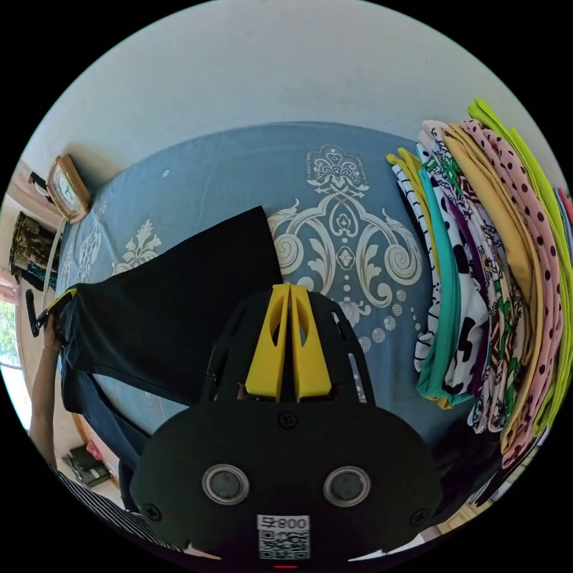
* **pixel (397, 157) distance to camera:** 0.188 meters.
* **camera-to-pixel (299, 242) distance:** 0.206 meters.
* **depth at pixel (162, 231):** 0.237 meters.
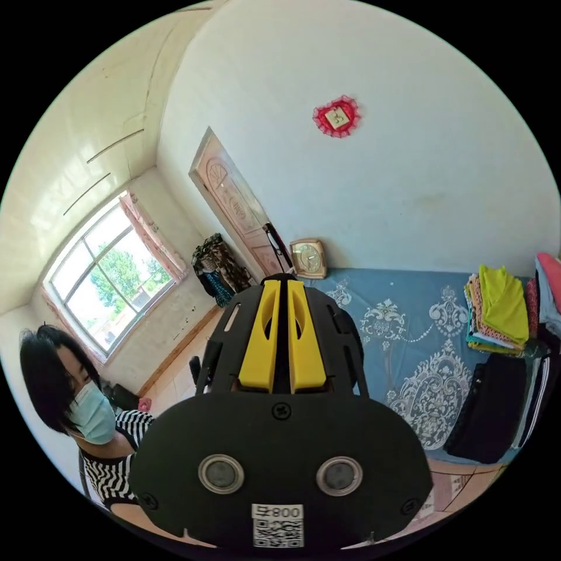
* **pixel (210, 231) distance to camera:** 2.552 meters.
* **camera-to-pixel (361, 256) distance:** 1.115 meters.
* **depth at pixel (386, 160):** 0.585 meters.
